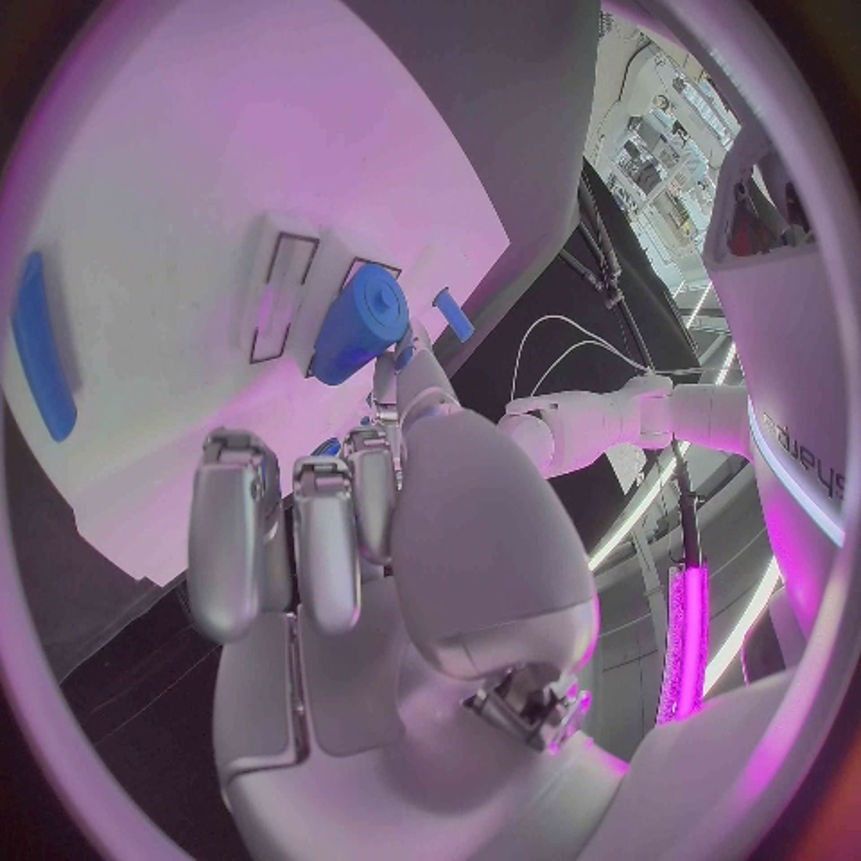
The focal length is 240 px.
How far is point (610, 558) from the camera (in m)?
2.655
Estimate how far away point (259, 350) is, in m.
0.095
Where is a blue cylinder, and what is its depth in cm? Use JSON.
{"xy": [368, 314], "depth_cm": 9.9}
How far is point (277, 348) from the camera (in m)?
0.103
